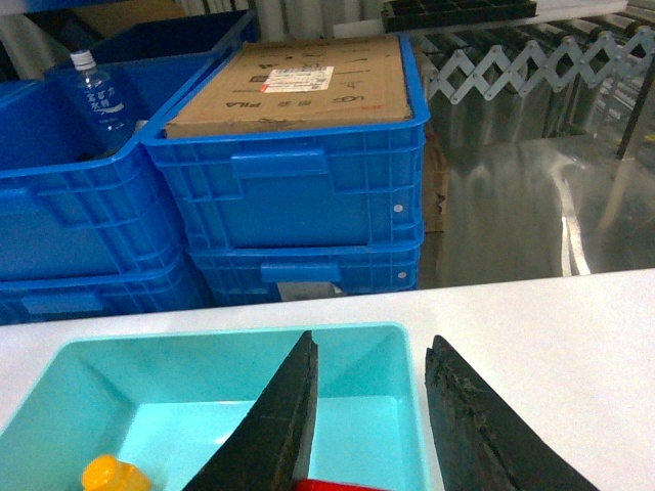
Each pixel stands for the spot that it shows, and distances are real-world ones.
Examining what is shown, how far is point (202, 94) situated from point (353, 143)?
10.57 inches

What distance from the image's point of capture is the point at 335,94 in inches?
21.31

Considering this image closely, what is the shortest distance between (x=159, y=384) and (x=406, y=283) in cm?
32.2

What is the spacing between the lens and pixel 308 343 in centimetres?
9.4

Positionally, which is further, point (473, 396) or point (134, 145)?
point (134, 145)

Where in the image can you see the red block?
(343, 489)

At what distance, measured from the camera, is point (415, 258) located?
523mm

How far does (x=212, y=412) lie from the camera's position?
411mm

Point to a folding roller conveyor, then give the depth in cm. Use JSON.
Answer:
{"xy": [532, 61], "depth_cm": 113.3}

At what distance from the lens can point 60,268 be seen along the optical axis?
0.518 metres

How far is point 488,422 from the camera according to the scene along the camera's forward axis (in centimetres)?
7.1

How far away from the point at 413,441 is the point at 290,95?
0.452 m

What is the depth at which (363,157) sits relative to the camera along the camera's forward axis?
0.440 m

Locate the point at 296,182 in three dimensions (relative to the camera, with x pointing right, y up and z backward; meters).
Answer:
(-0.043, 0.082, -0.463)

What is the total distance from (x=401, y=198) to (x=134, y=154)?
0.304 metres

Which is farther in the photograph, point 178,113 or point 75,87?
point 75,87

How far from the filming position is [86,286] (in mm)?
527

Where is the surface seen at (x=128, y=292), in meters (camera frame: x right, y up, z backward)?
(-0.269, -0.049, -0.533)

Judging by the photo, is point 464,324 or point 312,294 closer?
point 464,324
